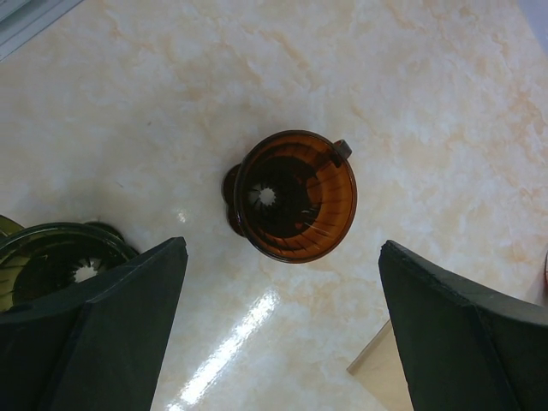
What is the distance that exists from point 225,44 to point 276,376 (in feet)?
1.12

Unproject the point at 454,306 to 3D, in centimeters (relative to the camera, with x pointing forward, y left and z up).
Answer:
(8.3, -4.4, -2.5)

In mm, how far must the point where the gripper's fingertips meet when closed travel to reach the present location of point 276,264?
203

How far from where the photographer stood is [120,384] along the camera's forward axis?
0.09 meters

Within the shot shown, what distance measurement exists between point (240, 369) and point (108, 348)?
0.929ft

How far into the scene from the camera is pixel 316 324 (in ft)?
1.20

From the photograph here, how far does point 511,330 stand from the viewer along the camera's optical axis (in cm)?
6.3

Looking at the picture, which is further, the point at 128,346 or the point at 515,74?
the point at 515,74

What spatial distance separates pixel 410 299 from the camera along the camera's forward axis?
11.2 centimetres

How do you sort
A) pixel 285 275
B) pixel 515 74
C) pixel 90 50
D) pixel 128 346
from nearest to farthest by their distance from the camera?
1. pixel 128 346
2. pixel 90 50
3. pixel 285 275
4. pixel 515 74

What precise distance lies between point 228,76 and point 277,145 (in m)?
0.11

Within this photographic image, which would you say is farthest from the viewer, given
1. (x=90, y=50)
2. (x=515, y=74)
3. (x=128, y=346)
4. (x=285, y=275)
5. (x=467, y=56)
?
(x=515, y=74)

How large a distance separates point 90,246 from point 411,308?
0.835ft

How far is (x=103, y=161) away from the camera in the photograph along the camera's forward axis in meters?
0.29

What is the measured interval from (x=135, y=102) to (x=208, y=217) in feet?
0.40

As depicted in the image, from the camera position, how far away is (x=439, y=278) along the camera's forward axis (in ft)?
0.32

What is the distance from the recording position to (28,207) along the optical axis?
0.892 ft

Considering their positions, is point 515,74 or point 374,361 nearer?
point 374,361

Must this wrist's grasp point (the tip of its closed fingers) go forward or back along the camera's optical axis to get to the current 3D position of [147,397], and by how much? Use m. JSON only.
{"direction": "back", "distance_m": 0.039}

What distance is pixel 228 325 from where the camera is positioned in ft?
1.09

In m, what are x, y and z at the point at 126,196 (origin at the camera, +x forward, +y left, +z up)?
(0.297, 0.136, 0.009)

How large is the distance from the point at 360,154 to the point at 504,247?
0.27m

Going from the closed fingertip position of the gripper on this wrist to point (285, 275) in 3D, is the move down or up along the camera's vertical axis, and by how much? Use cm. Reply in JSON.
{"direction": "down", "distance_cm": 5.4}

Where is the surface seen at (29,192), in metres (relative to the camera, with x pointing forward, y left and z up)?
(0.272, 0.205, 0.011)

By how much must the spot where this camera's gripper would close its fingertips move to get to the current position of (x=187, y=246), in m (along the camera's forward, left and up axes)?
(0.167, 0.087, -0.019)

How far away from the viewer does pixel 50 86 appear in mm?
275

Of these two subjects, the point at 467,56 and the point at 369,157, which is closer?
the point at 369,157
